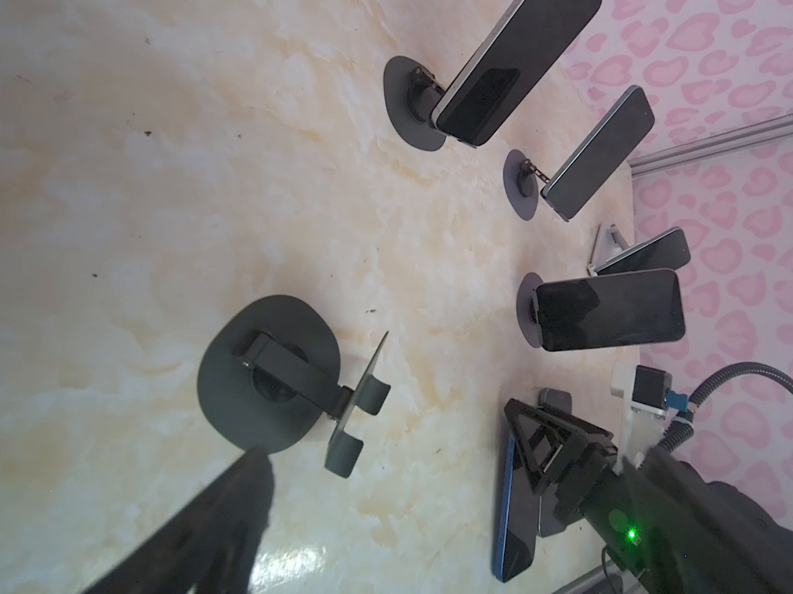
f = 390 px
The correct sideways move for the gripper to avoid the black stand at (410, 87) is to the right.
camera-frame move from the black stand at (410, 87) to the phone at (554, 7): 0.11 meters to the right, 0.02 meters up and 0.08 meters back
